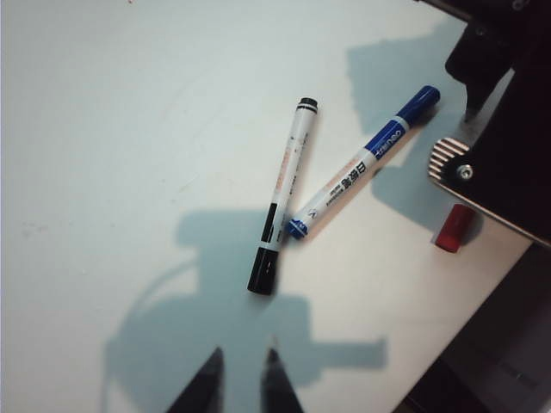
Getting the fingertips onto the blue-capped marker seen at x=427, y=96 requires moving 109mm to the right, 13mm up and 217mm forward.
